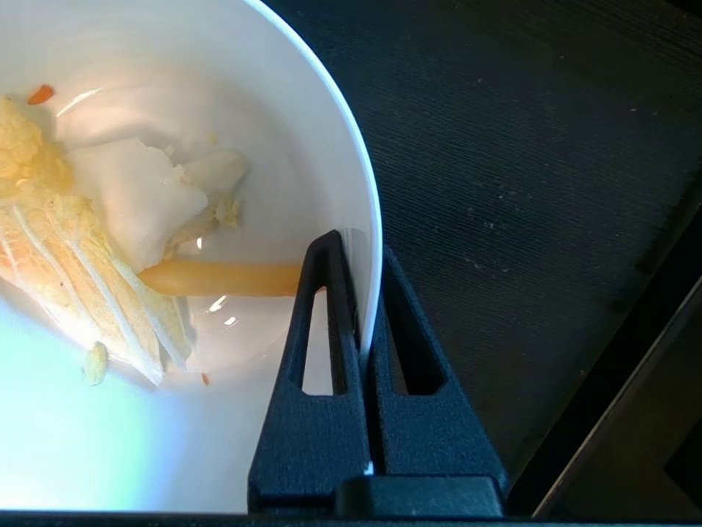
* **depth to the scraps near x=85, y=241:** 11.8 cm
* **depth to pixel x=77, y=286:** 12.2 cm
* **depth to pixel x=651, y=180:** 13.2 cm
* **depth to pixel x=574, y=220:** 13.4 cm
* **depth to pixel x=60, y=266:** 11.9 cm
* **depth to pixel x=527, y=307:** 14.2 cm
